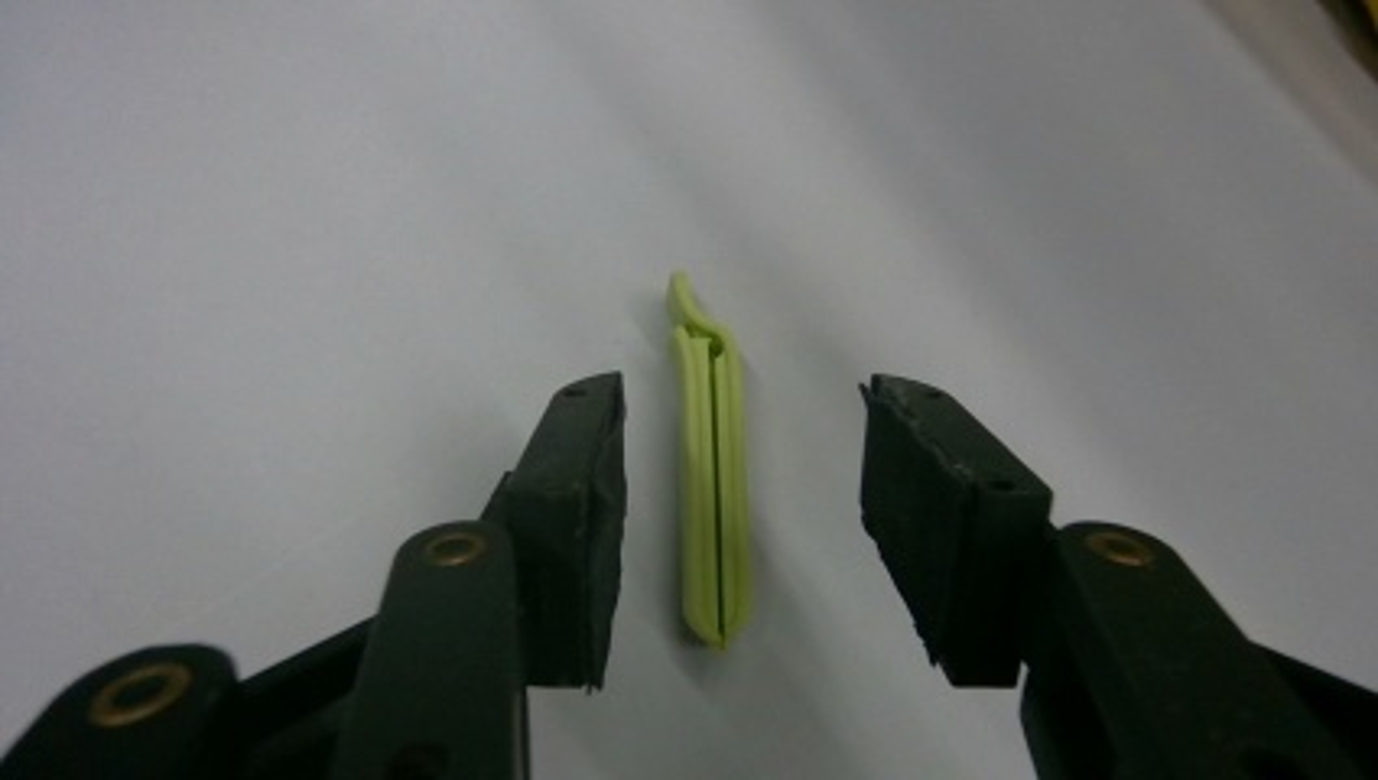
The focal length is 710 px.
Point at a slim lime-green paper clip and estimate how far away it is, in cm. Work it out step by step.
Location: (716, 528)
Endpoints: (703, 312), (721, 649)
Size in the image = sqrt((721 - 703)^2 + (649 - 312)^2) = 337 px
Actual size ≈ 6.1 cm
Distance = focal length * actual size / size in the image = 710 * 6.1 / 337 = 12.9 cm
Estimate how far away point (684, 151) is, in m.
0.153
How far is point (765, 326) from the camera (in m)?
0.145
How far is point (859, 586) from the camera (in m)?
0.134
